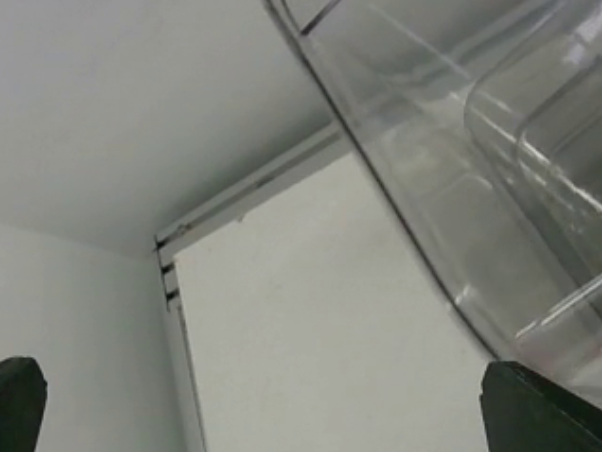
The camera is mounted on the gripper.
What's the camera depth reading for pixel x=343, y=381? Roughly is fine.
Around 23 inches
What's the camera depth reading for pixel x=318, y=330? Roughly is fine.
Around 24 inches
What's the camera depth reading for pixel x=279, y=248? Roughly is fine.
Around 26 inches
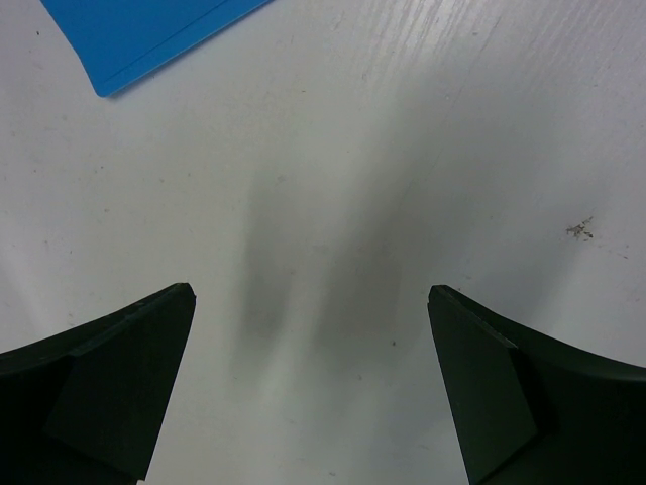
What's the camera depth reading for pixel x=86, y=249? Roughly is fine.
Around 9 inches
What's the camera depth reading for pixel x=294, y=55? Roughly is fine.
Around 6 inches
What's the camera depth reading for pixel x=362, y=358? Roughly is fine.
Around 8 inches
